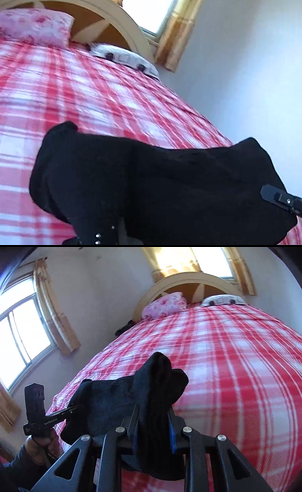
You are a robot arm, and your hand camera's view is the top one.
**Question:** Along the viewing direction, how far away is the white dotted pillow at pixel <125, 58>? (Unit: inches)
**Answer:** around 59.6 in

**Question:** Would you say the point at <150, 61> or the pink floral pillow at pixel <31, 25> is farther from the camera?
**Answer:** the point at <150, 61>

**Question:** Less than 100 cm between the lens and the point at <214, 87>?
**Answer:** nope

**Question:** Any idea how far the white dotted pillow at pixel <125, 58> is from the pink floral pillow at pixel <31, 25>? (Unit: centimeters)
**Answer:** around 72.7 cm

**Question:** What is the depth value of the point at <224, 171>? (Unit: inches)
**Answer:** around 9.3 in

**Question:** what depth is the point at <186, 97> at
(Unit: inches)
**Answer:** around 100.0 in

